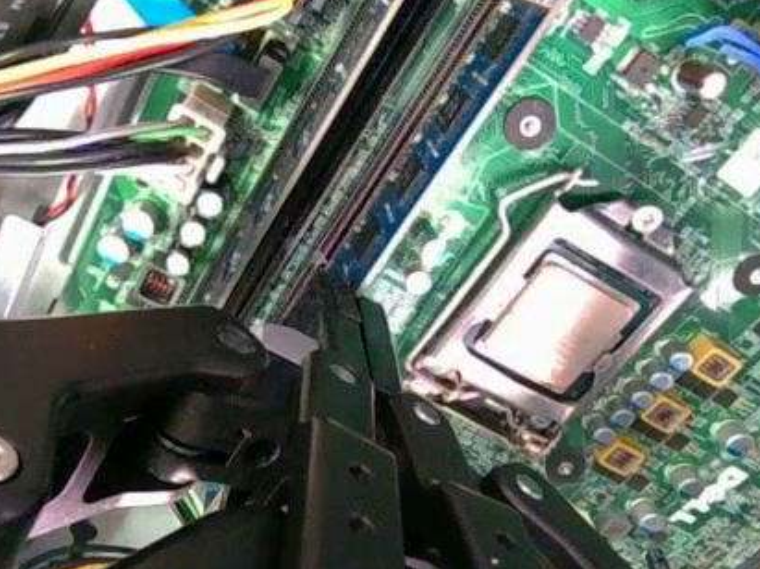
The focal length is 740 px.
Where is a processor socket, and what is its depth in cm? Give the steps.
Location: (540, 327)
Edge pixels: (462, 414), (631, 230)
Size in the image = sqrt((631 - 462)^2 + (414 - 230)^2) = 250 px
Physical size ≈ 6.6 cm
Distance from the camera = focal length * physical size / size in the image = 740 * 6.6 / 250 = 19.5 cm
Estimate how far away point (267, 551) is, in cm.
8.5
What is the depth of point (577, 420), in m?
0.212
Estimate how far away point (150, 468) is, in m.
0.112
